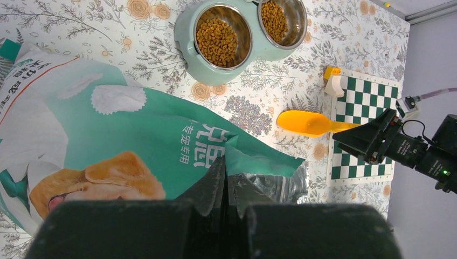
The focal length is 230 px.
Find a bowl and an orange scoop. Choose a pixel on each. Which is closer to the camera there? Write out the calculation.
Bowl: pixel (221, 11), depth ≈ 43.2 cm
Orange scoop: pixel (310, 124), depth ≈ 55.3 cm
Comparison: 43.2 < 55.3
Answer: bowl
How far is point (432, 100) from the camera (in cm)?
74.6
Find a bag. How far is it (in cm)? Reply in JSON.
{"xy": [105, 140], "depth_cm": 18.7}
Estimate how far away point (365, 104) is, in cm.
70.6
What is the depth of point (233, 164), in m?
0.125
